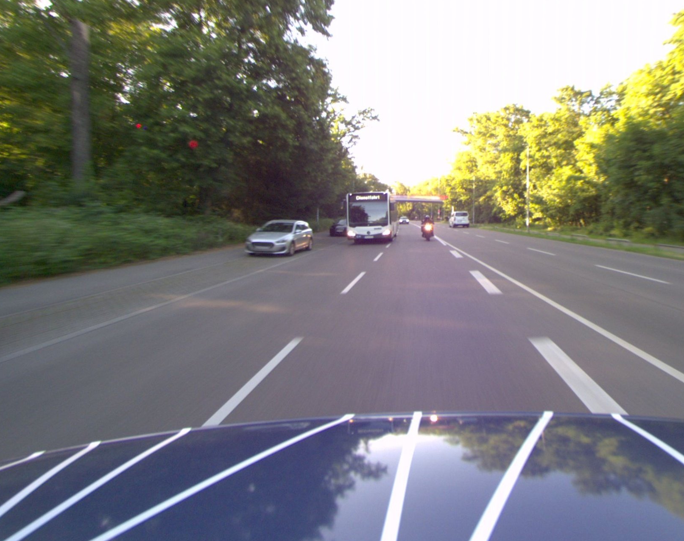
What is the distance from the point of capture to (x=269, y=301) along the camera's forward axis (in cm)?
855

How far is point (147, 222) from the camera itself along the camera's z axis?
16.9 metres

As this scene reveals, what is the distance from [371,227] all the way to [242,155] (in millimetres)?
8175

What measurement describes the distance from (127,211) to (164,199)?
250cm

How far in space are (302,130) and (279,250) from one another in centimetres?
785

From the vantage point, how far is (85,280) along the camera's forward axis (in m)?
12.0

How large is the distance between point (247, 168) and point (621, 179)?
75.4ft

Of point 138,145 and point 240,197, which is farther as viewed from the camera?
point 240,197

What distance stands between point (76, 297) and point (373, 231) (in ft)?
46.7

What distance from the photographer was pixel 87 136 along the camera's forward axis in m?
18.4

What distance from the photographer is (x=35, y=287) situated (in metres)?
11.2

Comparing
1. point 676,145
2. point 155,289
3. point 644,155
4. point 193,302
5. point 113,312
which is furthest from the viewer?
point 644,155

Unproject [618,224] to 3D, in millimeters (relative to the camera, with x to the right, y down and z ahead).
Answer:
(18027, -2839, 22052)

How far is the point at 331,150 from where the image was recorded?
75.6 ft

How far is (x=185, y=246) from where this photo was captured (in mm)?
17747

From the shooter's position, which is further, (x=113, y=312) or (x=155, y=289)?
(x=155, y=289)

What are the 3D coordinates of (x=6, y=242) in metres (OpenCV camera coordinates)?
(-8.00, -0.82, 11.33)

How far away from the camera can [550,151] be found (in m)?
37.2

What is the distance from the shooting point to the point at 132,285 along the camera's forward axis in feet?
36.6

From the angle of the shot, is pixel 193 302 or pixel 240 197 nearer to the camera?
pixel 193 302

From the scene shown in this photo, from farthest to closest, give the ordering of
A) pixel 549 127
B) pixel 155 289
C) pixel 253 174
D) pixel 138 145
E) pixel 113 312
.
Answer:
1. pixel 549 127
2. pixel 253 174
3. pixel 138 145
4. pixel 155 289
5. pixel 113 312

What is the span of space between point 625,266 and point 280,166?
1990 cm

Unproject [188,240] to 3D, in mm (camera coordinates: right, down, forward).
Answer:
(-5905, -1326, 16956)
